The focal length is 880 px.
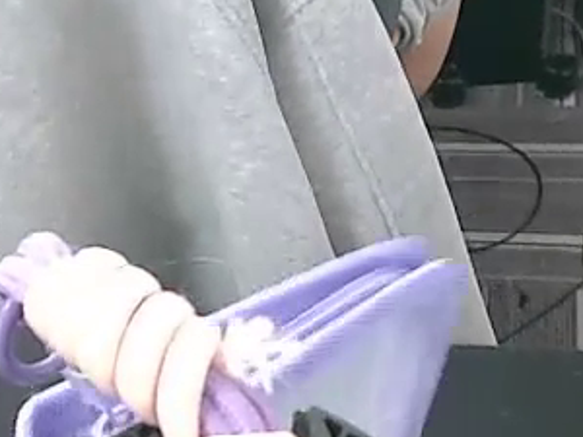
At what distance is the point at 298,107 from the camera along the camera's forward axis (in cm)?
57.7

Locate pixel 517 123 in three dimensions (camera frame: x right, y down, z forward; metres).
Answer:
(0.413, -0.172, 1.639)

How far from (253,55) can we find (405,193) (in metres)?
0.153

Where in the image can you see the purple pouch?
(362,340)

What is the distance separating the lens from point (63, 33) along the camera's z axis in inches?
21.46

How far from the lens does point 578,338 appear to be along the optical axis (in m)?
1.311

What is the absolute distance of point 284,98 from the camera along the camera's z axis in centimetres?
57.4

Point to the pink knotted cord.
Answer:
(146, 352)

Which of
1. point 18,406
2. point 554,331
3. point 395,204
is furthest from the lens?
point 554,331

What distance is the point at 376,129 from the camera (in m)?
0.595

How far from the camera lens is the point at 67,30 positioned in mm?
544

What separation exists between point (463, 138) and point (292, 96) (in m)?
1.113

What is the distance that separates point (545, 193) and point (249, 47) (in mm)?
1087

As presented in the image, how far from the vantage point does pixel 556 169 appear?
155.0cm

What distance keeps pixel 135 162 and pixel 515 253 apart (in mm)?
974

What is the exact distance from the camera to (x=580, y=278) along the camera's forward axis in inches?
54.67

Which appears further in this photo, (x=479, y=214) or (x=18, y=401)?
(x=479, y=214)

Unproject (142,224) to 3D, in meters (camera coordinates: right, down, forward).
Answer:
(-0.103, 0.004, 0.608)
